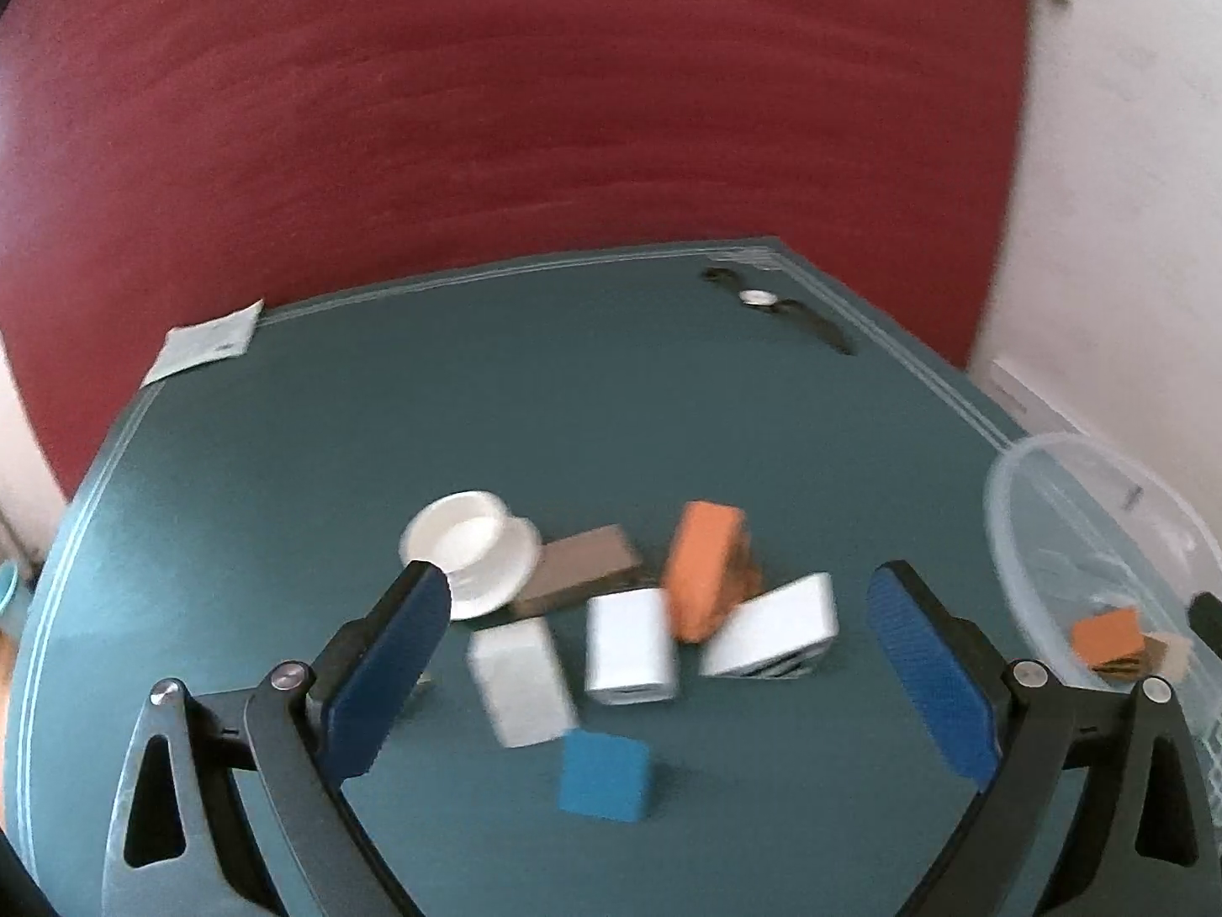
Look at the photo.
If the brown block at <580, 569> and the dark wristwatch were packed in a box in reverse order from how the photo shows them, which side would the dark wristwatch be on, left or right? left
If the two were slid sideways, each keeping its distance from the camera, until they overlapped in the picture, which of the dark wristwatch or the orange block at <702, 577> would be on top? the orange block
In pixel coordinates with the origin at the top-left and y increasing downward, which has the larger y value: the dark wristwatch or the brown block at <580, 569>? the brown block
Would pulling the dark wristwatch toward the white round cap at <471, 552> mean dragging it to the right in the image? no
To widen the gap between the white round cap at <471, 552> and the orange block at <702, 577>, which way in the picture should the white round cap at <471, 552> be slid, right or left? left
